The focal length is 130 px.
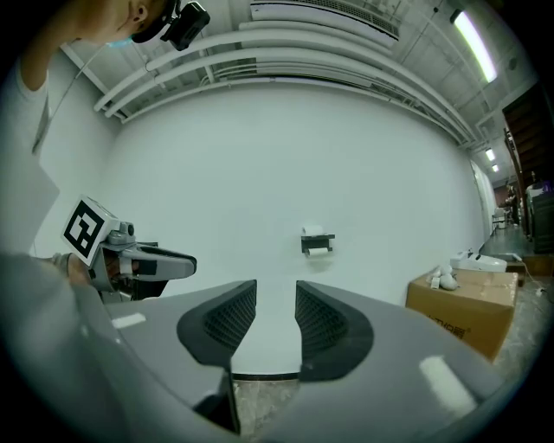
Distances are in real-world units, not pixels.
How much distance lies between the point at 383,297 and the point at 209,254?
117.1 cm

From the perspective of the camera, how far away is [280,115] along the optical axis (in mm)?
811

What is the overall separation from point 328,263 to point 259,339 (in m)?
0.638

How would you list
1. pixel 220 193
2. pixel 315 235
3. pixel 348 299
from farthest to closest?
pixel 220 193 > pixel 315 235 > pixel 348 299

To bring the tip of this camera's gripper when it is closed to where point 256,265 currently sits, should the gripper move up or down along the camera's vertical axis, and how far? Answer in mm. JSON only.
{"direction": "down", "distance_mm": 205}

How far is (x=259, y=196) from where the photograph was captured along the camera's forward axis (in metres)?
0.736

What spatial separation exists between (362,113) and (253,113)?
940mm

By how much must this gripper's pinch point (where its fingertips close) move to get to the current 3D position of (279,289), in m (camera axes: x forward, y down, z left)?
(0.572, 0.345, -0.022)

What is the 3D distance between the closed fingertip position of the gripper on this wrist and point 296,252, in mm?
626

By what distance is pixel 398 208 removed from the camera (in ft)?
2.453

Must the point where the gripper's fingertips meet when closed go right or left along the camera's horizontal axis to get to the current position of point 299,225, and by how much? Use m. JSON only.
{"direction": "right", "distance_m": 0.134}

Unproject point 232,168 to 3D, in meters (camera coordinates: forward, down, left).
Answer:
(0.752, -0.309, 0.270)

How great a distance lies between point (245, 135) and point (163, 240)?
2.900 feet

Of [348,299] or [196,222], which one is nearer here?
[348,299]

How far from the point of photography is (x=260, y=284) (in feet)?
2.229

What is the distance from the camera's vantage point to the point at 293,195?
0.744m

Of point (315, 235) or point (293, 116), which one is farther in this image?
point (293, 116)

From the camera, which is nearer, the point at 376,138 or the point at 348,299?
the point at 348,299

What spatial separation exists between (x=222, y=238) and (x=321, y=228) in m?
0.543

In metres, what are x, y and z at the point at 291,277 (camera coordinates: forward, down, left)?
(0.688, 0.328, -0.083)

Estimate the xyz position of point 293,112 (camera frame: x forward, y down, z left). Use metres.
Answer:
(0.820, -0.801, -0.131)

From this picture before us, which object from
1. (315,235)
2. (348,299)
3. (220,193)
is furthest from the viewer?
(220,193)

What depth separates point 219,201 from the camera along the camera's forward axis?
28.62 inches

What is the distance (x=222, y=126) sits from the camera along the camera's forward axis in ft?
2.593

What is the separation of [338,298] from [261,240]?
2.157ft

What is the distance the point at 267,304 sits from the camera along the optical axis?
2.182ft

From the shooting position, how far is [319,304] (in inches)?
2.61
